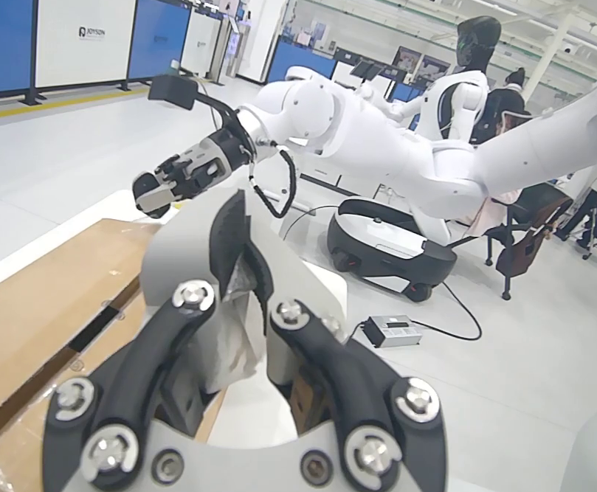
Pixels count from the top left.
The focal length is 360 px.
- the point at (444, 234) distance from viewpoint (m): 2.11
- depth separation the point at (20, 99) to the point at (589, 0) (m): 2.63
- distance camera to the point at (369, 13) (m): 6.01
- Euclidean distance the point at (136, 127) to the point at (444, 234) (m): 2.52
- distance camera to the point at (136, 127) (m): 2.84
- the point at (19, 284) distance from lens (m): 0.29
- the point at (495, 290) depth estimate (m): 2.74
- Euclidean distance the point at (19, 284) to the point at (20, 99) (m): 3.15
